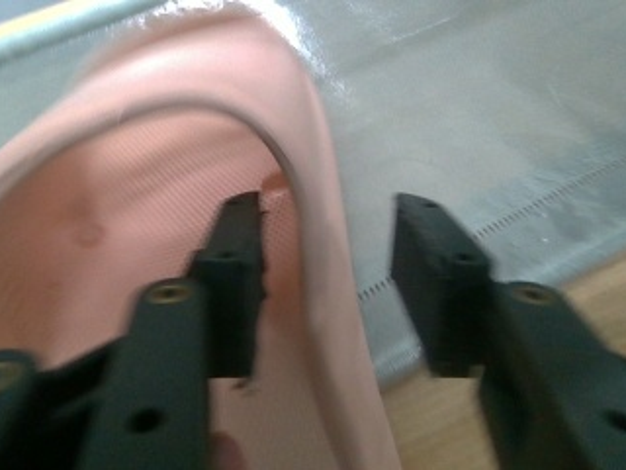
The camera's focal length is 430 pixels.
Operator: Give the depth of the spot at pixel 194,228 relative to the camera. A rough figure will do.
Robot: The distance between the lens and the spot at pixel 194,228 is 6 inches.
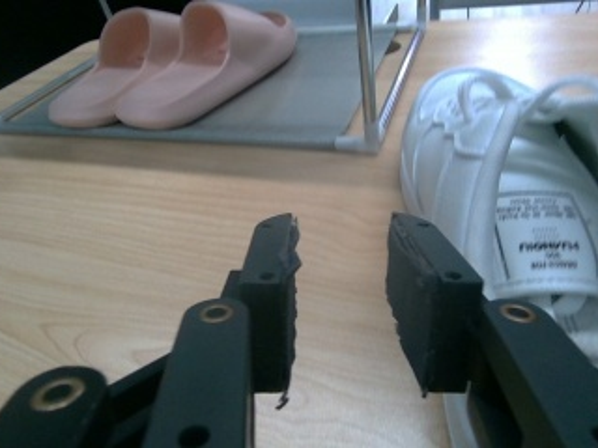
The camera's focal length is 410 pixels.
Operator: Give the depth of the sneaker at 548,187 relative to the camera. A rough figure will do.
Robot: The distance between the lens and the sneaker at 548,187 is 7 inches.
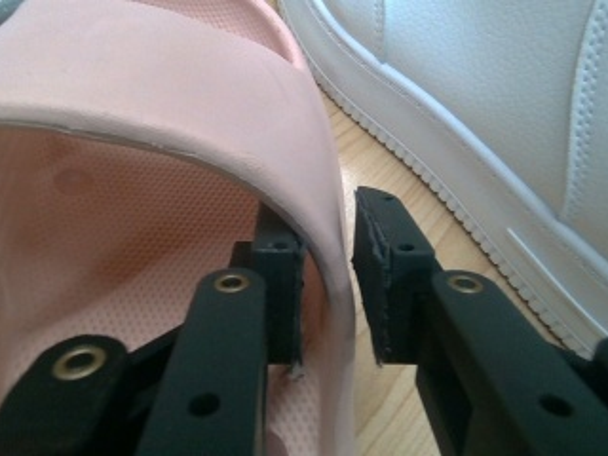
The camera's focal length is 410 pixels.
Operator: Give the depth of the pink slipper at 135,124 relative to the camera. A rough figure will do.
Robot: The distance between the lens and the pink slipper at 135,124 is 3 inches.
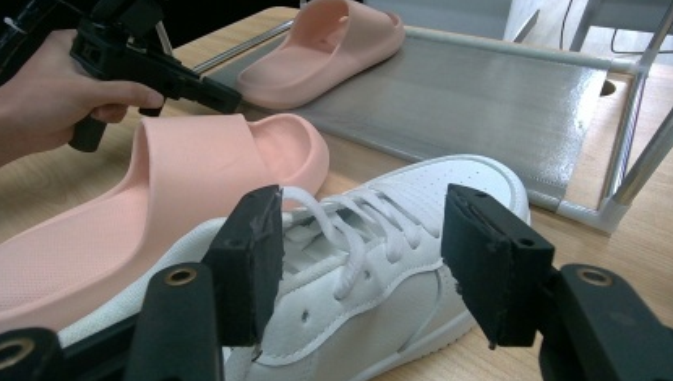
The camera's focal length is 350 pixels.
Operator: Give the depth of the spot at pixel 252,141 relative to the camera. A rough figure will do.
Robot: The distance between the lens and the spot at pixel 252,141 is 10 inches.
